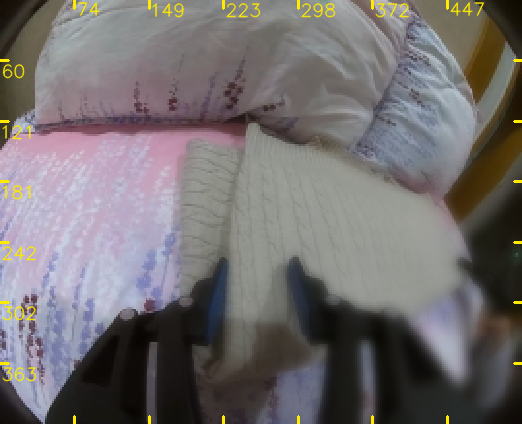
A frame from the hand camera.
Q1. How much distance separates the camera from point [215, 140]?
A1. Around 20.9 cm.

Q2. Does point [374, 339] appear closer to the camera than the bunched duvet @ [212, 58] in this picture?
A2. Yes.

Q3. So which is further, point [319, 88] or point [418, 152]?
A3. Point [418, 152].

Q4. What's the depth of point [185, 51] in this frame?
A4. Around 12.8 cm.

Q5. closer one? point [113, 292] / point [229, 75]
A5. Point [113, 292].

